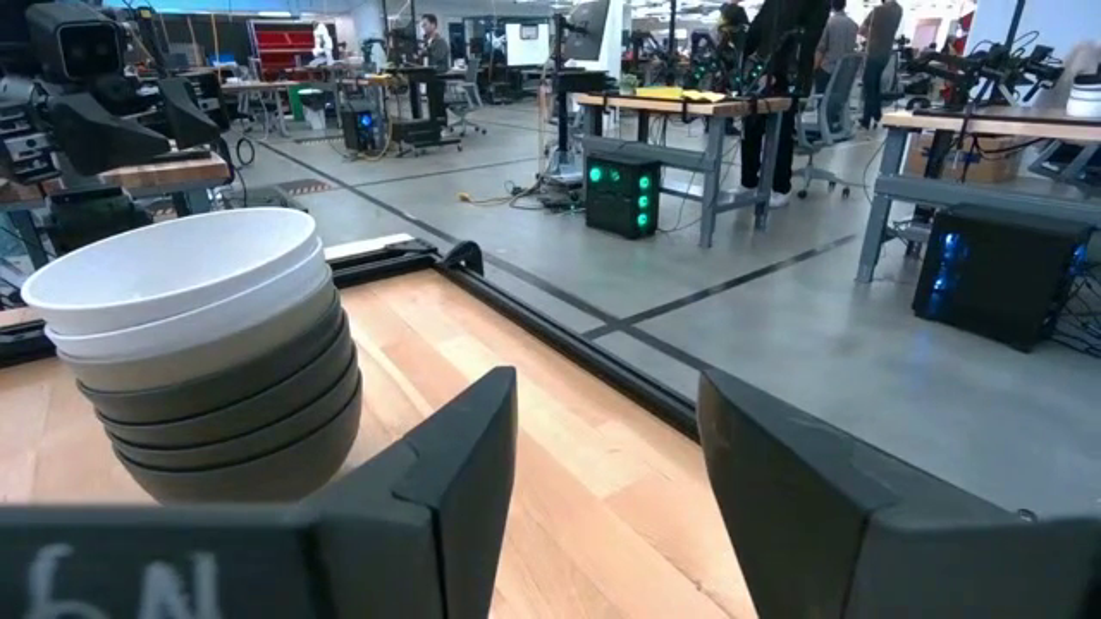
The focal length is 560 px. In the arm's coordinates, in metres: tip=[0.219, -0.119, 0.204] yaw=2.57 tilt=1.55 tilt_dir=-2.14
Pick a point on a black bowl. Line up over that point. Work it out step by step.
Black bowl: at (234, 420)
Going straight down, the gripper lands: below the image
Gap right in the image ≈ -0.175 m
Gap up in the image ≈ 0.147 m
Image right, in the arm's axes = (cos(yaw), sin(yaw)) = (cos(2.57), sin(2.57)) = (-0.841, 0.541)
Image up, in the arm's axes = (-sin(yaw), cos(yaw)) = (-0.541, -0.841)
Move = gap right * image right + gap up * image up = -0.175 * (-0.841, 0.541) + 0.147 * (-0.541, -0.841) = (0.068, -0.218) m
Target = tip + move = (0.219, -0.119) + (0.068, -0.218) = (0.287, -0.337) m
Distance to move = sqrt(0.068^2 + (-0.218)^2) = 0.228 m
Lined up before the move (within 0.02 m)? 0.228 >= 0.02, so no
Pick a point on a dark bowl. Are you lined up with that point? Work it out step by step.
Dark bowl: at (181, 401)
Going straight down, the gripper lands: below the image
Gap right in the image ≈ -0.193 m
Gap up in the image ≈ 0.137 m
Image right, in the arm's axes = (cos(yaw), sin(yaw)) = (cos(2.57), sin(2.57)) = (-0.841, 0.541)
Image up, in the arm's axes = (-sin(yaw), cos(yaw)) = (-0.541, -0.841)
Move = gap right * image right + gap up * image up = -0.193 * (-0.841, 0.541) + 0.137 * (-0.541, -0.841) = (0.088, -0.220) m
Target = tip + move = (0.219, -0.119) + (0.088, -0.220) = (0.307, -0.339) m
Distance to move = sqrt(0.088^2 + (-0.220)^2) = 0.237 m
Lined up (within 0.02 m)? 0.237 >= 0.02, so no
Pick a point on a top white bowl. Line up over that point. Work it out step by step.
Top white bowl: at (174, 265)
Going straight down, the gripper lands: below the image
Gap right in the image ≈ -0.237 m
Gap up in the image ≈ 0.220 m
Image right, in the arm's axes = (cos(yaw), sin(yaw)) = (cos(2.57), sin(2.57)) = (-0.841, 0.541)
Image up, in the arm's axes = (-sin(yaw), cos(yaw)) = (-0.541, -0.841)
Move = gap right * image right + gap up * image up = -0.237 * (-0.841, 0.541) + 0.220 * (-0.541, -0.841) = (0.080, -0.313) m
Target = tip + move = (0.219, -0.119) + (0.080, -0.313) = (0.299, -0.432) m
Distance to move = sqrt(0.080^2 + (-0.313)^2) = 0.323 m
Lined up before the move (within 0.02 m)? 0.323 >= 0.02, so no
